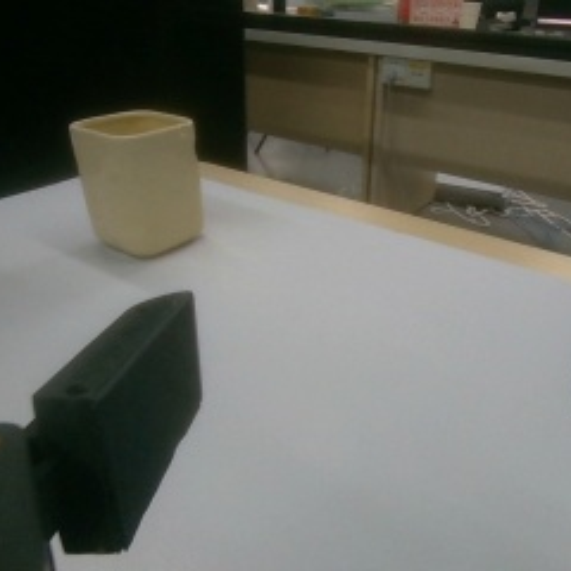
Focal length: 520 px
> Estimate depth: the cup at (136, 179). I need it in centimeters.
Roughly 41.2cm from the viewpoint.
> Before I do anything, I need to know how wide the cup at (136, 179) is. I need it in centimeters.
Probably around 9.6cm.
